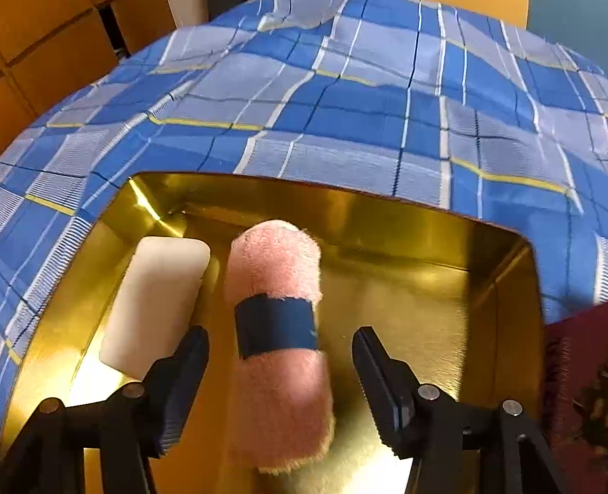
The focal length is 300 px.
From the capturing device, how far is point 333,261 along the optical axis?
0.659 feet

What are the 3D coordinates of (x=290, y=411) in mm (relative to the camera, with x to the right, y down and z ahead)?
(-5, 70, 116)

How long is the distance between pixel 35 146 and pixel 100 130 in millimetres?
208

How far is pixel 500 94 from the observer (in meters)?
0.341

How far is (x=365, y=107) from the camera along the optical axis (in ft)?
0.963

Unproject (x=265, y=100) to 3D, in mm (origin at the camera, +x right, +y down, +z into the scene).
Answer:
(-41, -166, 315)

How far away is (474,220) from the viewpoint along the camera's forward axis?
5.88 inches

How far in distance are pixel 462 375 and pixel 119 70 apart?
74.6 cm

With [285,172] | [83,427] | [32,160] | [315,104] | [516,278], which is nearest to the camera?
[83,427]

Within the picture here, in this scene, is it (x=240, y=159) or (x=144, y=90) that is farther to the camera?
(x=144, y=90)

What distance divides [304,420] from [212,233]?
153 millimetres

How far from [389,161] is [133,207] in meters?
0.212

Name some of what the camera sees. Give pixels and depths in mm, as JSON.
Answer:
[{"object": "gold tray", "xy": [430, 261], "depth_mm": 190}, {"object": "pink towel roll", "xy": [280, 340], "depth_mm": 131}]

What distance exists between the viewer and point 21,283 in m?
0.213

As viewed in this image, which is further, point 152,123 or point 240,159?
point 152,123

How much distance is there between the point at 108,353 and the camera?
0.517 ft

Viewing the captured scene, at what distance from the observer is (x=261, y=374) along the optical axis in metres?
0.124

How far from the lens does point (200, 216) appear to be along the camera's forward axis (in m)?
0.229
